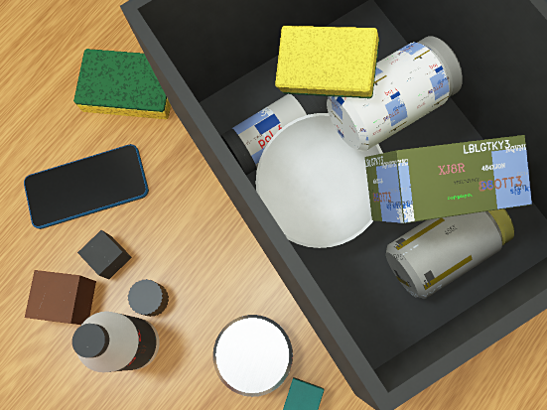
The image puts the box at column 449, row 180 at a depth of 0.511 m.
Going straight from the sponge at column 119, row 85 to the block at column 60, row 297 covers 0.262 m.
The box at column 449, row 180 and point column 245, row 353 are 0.273 m apart.
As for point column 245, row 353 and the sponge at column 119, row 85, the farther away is the sponge at column 119, row 85.
